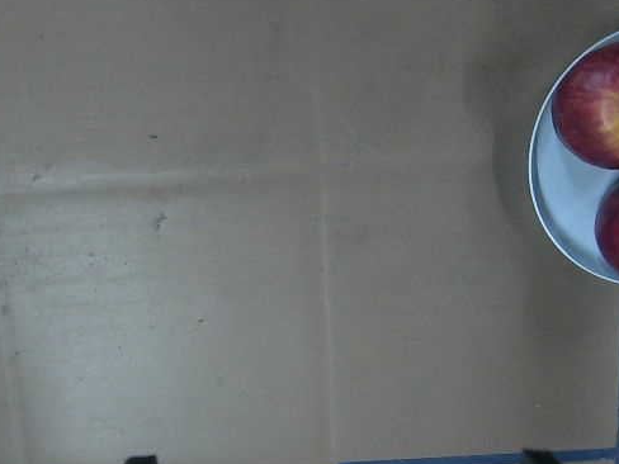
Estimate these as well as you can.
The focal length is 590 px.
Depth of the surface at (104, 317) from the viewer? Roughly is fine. 44 cm, roughly.
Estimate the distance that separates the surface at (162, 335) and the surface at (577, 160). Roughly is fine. Around 34 cm.
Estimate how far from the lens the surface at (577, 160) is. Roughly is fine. Somewhere near 43 cm.
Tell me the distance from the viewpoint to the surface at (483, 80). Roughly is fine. About 43 cm from the camera.
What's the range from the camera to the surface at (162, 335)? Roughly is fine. It's about 45 cm away.
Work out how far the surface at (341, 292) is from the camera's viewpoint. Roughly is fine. About 45 cm.
